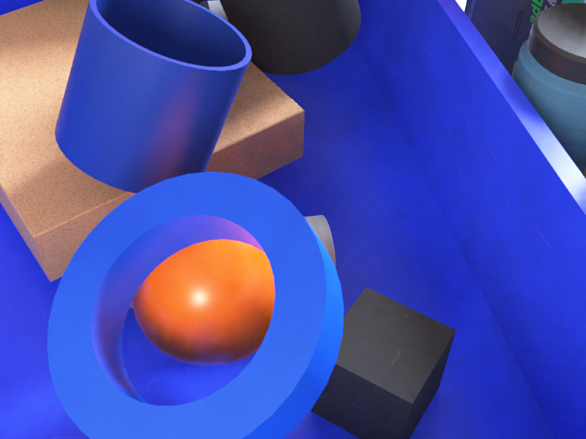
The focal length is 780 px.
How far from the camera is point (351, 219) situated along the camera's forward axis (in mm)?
501

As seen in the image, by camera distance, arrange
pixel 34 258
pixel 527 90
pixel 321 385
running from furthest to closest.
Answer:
pixel 34 258 → pixel 527 90 → pixel 321 385

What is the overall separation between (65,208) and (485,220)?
234 millimetres

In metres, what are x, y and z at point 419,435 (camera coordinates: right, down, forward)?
(0.064, 0.109, 0.390)

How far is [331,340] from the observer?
282 millimetres

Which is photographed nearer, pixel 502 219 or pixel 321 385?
pixel 321 385

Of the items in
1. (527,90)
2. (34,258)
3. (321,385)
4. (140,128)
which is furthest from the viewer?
(34,258)

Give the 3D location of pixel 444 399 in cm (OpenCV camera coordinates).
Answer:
(7.9, 9.4, 40.5)

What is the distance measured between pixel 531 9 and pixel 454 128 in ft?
0.434

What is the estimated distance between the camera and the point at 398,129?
1.875ft

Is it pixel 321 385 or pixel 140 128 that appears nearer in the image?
pixel 321 385

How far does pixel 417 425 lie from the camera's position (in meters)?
0.394

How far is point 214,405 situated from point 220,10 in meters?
0.407

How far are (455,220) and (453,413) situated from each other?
0.437 ft

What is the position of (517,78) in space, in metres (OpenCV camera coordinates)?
(0.124, -0.078, 0.428)

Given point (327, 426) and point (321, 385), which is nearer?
point (321, 385)

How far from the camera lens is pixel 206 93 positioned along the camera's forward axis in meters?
0.368

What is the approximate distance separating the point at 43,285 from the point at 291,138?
0.565 ft

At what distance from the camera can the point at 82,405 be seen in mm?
288

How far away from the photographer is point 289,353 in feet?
0.889

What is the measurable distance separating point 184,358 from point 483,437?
157 millimetres

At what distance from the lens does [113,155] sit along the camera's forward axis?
14.92 inches

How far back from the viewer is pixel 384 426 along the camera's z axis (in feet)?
1.209
